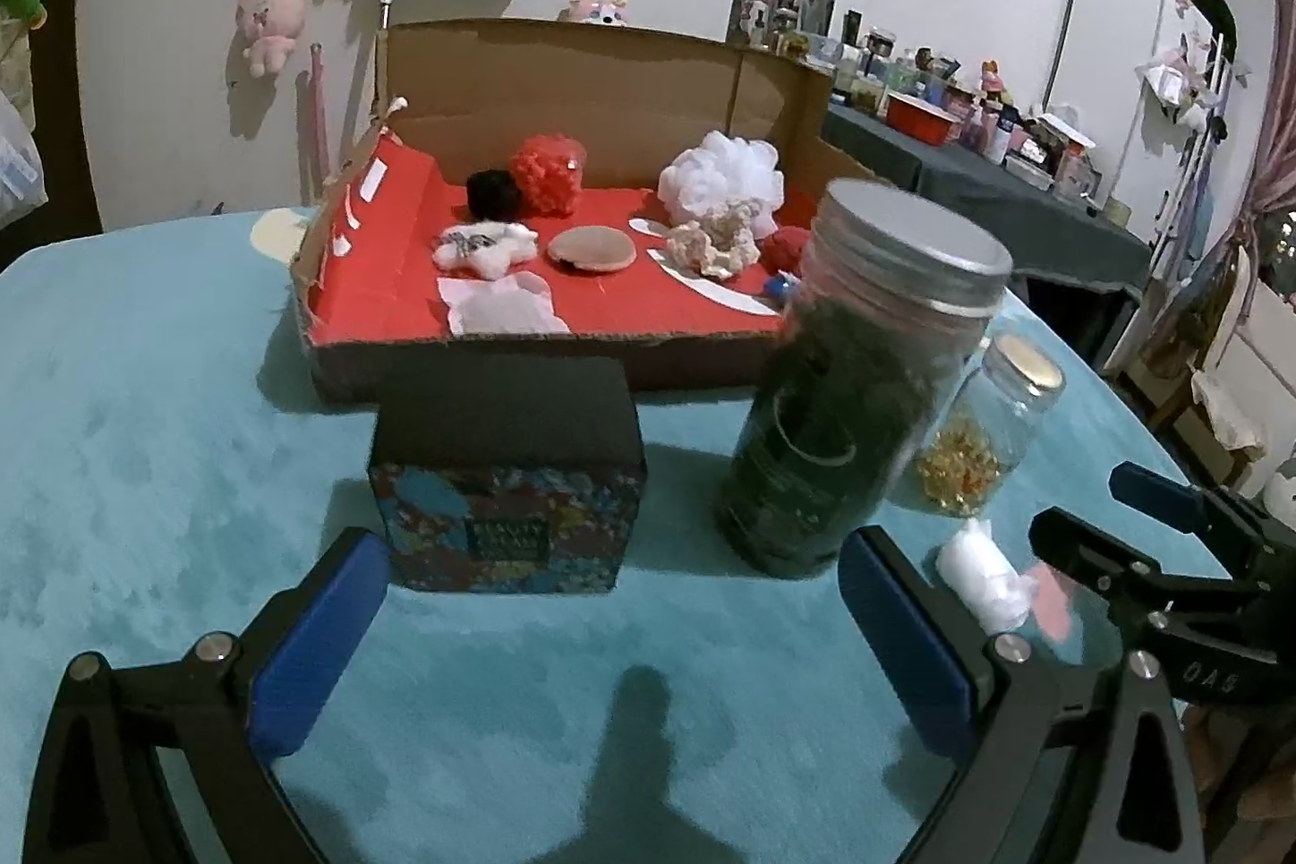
**In the real world, how wide is the dark block at (508, 466)? A rough figure will do.**
66 mm

**Tell me which of the dark block at (508, 466) and the cardboard box at (483, 86) is more distant from the lens.**
The cardboard box

**Which is further into the scene, the red sponge at (781, 252) or the white tissue sheet at (970, 563)?**
The red sponge

